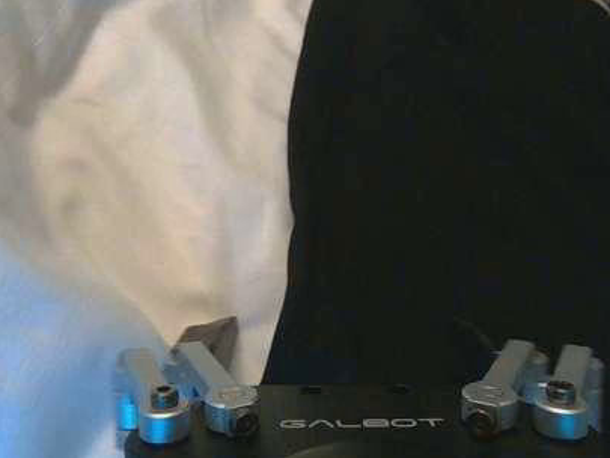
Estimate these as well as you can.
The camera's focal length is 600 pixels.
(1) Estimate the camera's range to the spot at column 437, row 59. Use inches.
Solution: I'd say 13.6 in.
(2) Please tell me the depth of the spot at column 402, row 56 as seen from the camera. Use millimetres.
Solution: The depth is 336 mm.
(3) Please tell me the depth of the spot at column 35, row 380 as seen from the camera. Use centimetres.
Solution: About 16.5 cm from the camera.
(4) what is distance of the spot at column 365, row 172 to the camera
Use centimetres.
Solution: Estimated at 27.8 cm.
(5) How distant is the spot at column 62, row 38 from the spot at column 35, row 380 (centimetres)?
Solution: The distance is about 17.1 cm.
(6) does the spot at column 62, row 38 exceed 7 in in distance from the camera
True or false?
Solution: true
